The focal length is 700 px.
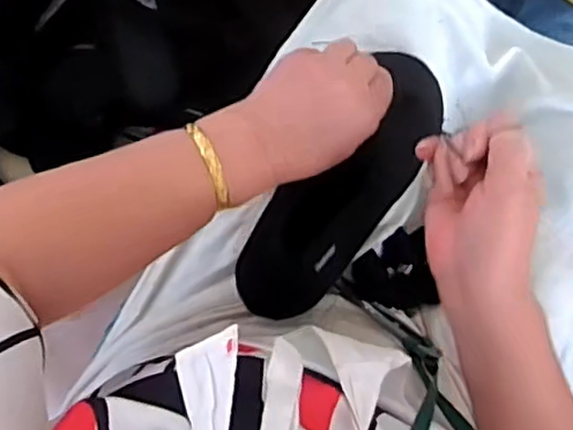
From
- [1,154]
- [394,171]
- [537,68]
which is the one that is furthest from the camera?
[1,154]

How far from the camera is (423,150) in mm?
458

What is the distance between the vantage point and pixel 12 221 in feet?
1.249

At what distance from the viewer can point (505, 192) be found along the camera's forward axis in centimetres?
40.6

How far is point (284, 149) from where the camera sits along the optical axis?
463mm

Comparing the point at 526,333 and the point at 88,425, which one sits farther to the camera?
the point at 526,333

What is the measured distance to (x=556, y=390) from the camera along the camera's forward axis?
16.62 inches

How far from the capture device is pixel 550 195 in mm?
562

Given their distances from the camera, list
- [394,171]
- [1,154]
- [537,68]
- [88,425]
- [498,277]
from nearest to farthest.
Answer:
[88,425] < [498,277] < [394,171] < [537,68] < [1,154]

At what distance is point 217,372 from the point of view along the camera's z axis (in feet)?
0.967

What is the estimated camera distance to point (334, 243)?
1.576 feet

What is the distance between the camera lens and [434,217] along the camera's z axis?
0.458 m

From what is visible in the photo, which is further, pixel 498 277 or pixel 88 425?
pixel 498 277

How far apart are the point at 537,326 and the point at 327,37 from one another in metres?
0.303

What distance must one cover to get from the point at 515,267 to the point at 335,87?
16.4 centimetres

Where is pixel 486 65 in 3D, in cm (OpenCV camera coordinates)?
(17.6, -13.2, 59.9)

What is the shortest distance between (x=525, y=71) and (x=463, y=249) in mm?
240

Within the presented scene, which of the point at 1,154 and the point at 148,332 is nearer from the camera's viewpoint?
the point at 148,332

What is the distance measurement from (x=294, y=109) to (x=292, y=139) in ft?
0.065

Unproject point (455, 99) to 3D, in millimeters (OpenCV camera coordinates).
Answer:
(152, -104, 616)

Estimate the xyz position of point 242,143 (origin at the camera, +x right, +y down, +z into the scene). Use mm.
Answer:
(-28, -47, 459)

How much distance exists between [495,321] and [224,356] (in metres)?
0.191
